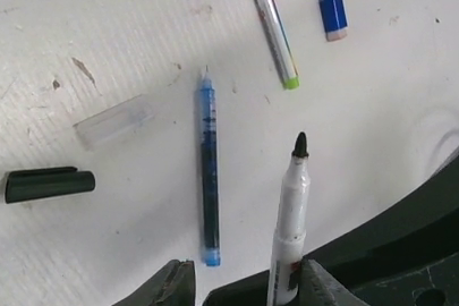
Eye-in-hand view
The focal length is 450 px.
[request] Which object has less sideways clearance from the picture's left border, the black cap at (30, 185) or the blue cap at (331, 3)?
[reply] The black cap.
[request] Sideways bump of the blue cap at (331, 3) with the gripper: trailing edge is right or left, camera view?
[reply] Left.
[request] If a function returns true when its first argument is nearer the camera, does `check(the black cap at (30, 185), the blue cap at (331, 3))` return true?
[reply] Yes.
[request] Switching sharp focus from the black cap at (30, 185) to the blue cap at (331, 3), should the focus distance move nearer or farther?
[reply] Farther.
